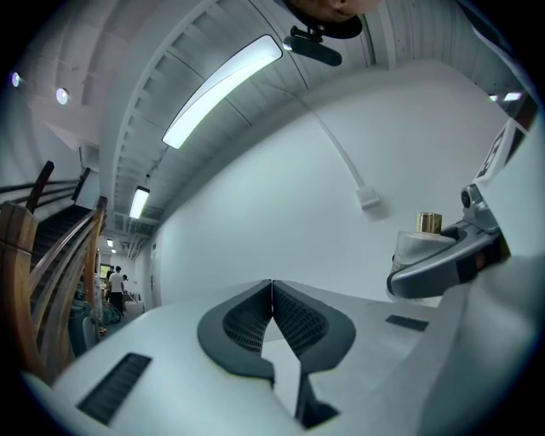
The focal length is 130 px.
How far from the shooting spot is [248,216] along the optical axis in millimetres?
931

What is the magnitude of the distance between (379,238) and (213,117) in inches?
68.21

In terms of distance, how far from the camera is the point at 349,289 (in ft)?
1.60

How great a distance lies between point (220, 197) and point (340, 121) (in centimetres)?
118.2

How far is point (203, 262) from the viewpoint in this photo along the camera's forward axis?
1100mm

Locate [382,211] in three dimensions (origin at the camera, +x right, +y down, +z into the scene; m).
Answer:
(0.507, -0.026, 0.493)

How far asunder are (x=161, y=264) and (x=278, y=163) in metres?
2.60

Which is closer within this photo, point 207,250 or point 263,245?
point 263,245

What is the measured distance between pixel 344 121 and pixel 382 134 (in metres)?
0.28

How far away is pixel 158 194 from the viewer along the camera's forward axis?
1.93 meters

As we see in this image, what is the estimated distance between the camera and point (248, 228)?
0.90 metres

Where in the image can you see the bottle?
(421, 244)

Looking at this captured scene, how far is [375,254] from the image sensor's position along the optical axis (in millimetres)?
469

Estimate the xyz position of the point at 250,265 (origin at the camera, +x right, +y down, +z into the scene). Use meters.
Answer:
(-0.151, 0.319, 0.814)

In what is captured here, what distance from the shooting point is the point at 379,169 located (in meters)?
0.53

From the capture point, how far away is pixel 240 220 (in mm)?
964

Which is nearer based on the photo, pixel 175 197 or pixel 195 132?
pixel 195 132

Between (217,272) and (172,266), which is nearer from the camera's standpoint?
(217,272)
